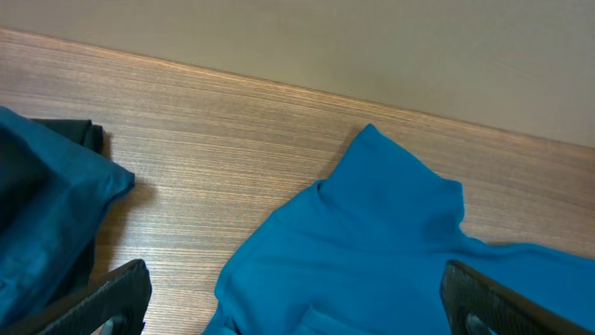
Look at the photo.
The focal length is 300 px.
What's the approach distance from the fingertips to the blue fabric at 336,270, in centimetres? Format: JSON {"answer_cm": 18.4}
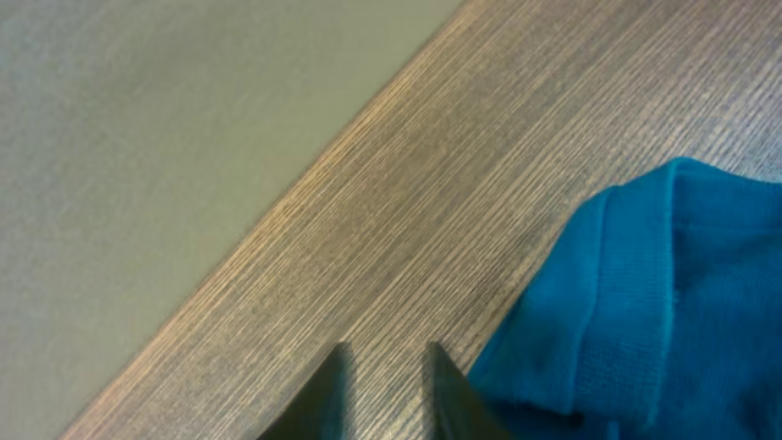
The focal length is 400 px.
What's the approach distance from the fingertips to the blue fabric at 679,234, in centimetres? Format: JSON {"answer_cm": 5.3}
